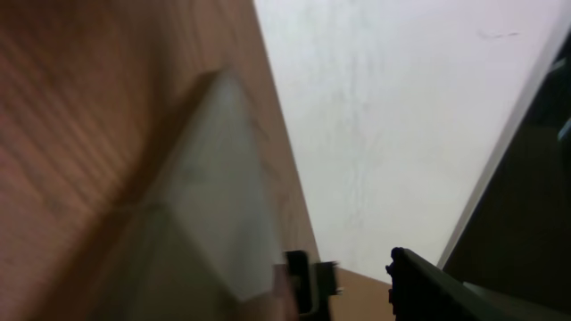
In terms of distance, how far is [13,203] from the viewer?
0.207 meters

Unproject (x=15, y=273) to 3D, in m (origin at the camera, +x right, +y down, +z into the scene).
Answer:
(-0.206, 0.085, 0.217)

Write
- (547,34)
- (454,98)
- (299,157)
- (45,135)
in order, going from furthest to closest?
1. (299,157)
2. (454,98)
3. (547,34)
4. (45,135)

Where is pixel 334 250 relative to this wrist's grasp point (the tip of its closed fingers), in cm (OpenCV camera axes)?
(15.8, 26.9, 89.0)

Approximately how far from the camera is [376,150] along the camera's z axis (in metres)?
0.531

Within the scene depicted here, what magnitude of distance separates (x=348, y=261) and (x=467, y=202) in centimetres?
54.8

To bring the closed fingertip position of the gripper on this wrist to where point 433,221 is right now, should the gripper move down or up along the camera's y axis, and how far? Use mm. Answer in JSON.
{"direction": "down", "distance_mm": 100}

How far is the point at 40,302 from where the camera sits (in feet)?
0.778

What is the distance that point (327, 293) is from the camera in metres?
0.200

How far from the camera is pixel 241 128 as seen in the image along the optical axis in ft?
1.456

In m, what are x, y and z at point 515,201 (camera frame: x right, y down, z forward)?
(0.855, 0.154, 1.079)

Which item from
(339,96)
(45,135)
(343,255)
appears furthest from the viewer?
(343,255)

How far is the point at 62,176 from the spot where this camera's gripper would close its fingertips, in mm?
228

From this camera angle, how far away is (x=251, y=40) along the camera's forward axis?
0.417 meters

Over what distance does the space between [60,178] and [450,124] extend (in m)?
0.479

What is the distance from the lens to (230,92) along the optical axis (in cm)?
40.0

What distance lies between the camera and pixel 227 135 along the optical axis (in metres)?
0.413

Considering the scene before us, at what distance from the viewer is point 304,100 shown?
0.508 metres

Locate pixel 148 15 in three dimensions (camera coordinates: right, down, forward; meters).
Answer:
(-0.130, -0.136, 0.269)

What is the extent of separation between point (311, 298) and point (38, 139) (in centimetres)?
22.8

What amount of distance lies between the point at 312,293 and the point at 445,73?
1.091ft

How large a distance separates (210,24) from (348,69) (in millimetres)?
201

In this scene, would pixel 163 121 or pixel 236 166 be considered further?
pixel 236 166

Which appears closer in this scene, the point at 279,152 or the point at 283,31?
the point at 283,31

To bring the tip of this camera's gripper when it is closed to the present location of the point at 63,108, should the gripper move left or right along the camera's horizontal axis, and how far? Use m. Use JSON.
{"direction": "left", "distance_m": 0.172}

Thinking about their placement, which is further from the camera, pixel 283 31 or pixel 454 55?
pixel 283 31

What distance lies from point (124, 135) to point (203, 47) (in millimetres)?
139
